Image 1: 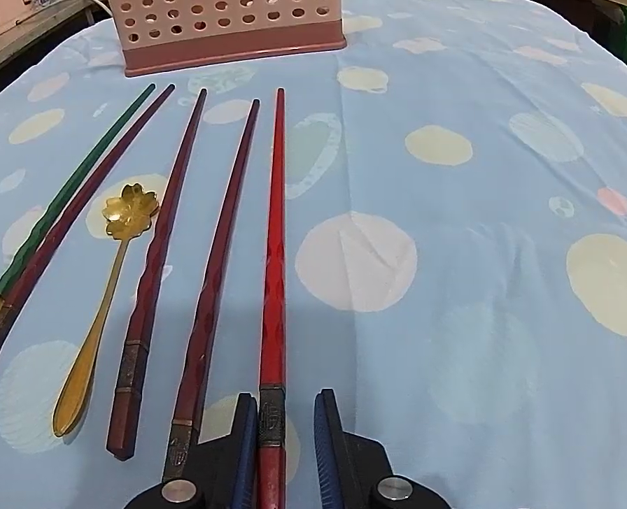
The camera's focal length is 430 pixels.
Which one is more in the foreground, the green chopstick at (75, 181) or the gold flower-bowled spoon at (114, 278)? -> the gold flower-bowled spoon
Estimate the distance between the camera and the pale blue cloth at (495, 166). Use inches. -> 7.8 inches
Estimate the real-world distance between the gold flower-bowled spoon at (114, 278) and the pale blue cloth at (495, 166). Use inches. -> 7.2 inches
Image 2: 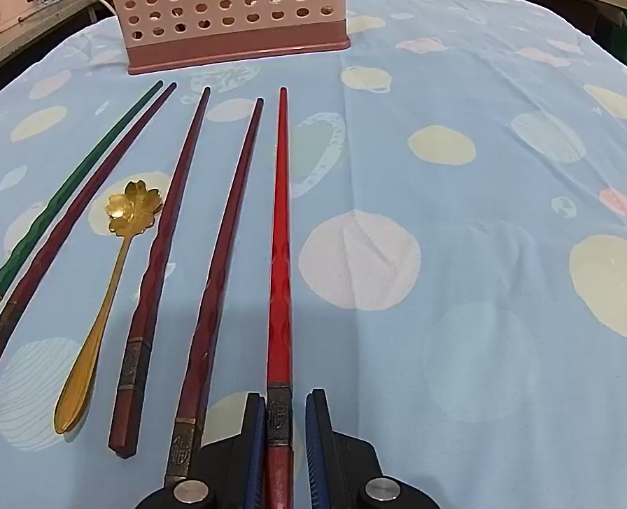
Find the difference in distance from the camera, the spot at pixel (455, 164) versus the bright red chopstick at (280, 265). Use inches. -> 1.5 inches
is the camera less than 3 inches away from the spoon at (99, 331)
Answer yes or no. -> no
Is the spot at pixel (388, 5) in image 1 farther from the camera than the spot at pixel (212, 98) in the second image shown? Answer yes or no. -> yes
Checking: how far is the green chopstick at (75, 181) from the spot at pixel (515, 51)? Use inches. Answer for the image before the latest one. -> 13.7 inches
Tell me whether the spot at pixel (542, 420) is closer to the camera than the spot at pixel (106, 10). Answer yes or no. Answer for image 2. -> yes
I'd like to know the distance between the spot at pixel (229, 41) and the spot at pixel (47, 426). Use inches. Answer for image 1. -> 11.7 inches
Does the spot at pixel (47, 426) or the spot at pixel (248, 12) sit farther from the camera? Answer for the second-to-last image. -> the spot at pixel (248, 12)
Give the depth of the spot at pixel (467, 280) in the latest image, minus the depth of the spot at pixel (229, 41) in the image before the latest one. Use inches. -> -6.2 inches
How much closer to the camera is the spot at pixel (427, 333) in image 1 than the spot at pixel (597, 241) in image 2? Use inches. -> 0.9 inches
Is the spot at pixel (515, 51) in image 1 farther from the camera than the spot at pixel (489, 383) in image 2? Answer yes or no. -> yes
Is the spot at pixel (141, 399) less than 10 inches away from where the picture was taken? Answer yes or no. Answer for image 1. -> yes
